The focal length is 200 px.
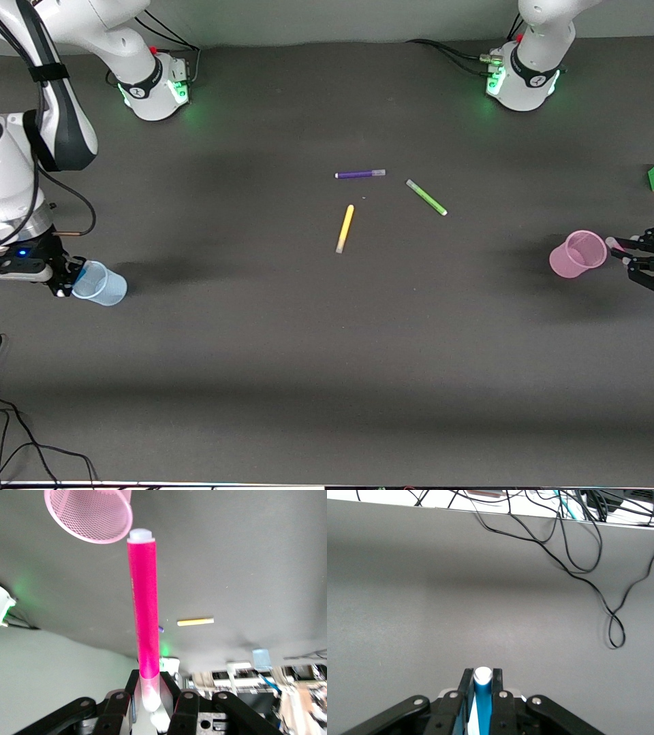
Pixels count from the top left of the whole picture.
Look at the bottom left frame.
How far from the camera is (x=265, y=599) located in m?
0.568

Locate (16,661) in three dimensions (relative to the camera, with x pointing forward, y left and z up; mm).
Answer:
(716, 544, -170)

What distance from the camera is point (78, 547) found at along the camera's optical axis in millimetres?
394

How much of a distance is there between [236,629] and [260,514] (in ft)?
1.738

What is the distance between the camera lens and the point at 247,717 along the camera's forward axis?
0.317 feet

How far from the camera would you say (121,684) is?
1.149 meters

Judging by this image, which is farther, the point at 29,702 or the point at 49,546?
the point at 29,702

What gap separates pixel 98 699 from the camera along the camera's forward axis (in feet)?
3.256

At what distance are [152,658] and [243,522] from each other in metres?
0.308

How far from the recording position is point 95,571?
461mm

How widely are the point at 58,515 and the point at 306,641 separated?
41.56 inches

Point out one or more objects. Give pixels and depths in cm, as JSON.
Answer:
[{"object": "slim hot-pink felt marker", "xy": [142, 607], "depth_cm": 10.9}]

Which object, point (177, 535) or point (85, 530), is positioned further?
point (177, 535)

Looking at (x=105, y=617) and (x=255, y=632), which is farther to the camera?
(x=255, y=632)

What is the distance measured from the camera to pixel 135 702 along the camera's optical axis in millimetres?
130

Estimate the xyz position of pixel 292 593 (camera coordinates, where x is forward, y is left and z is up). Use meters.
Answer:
(0.537, -0.347, 0.057)

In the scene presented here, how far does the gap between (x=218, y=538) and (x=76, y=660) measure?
2.755 feet

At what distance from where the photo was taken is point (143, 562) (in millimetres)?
94
